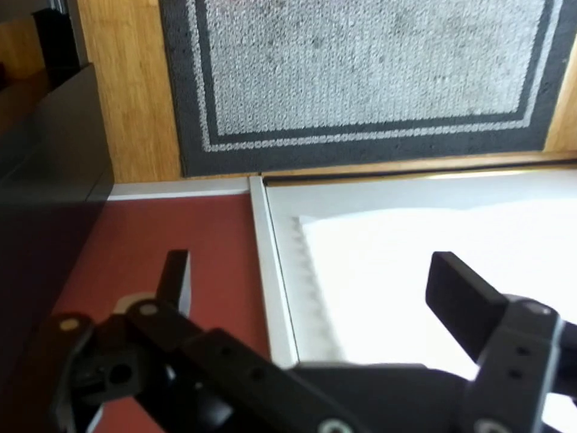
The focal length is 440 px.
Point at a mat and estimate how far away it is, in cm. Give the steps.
Position in the image: (368, 71)
Endpoints: (172, 88), (561, 88)
Size in the image = 561 - 172 = 389 px
Physical size ≈ 109.1 cm
Depth = focal length · physical size / size in the image = 440 · 109.1 / 389 = 123.4 cm
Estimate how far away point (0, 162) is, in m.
0.71
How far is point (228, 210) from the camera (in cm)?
125.6
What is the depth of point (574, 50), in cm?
118.3
